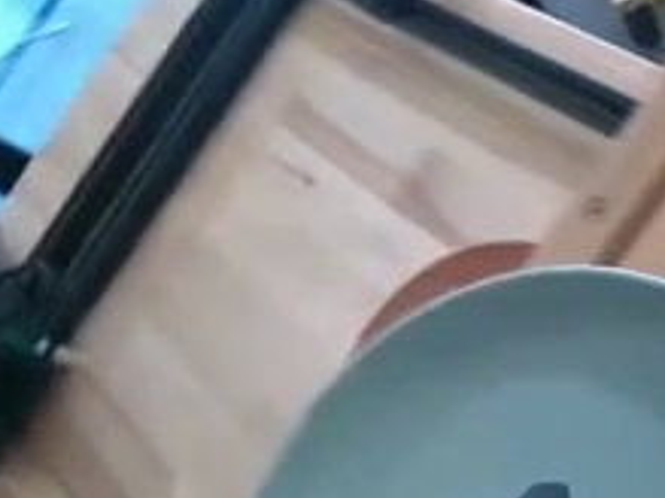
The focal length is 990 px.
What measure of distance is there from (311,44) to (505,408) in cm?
48.9

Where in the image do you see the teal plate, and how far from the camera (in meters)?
(490, 420), 0.259 meters

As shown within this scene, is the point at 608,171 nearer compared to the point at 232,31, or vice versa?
the point at 608,171

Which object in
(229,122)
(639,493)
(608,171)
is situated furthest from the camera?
(229,122)

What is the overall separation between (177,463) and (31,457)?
0.495ft

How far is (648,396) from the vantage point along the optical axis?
228mm

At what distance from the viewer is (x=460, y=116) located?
586 mm

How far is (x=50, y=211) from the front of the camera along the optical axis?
0.835m

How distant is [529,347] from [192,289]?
1.501ft

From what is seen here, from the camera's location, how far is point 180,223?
0.727 meters

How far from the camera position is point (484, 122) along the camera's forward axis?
0.571 m

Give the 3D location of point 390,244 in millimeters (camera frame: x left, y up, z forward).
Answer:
(-35, 2, 583)

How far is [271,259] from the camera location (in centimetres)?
64.7

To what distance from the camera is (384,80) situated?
0.643m

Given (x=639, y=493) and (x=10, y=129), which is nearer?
(x=639, y=493)

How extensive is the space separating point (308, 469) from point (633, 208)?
0.390ft

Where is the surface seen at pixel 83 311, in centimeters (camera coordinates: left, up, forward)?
(16.9, -4.6, 75.6)

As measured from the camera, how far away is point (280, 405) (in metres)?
0.592
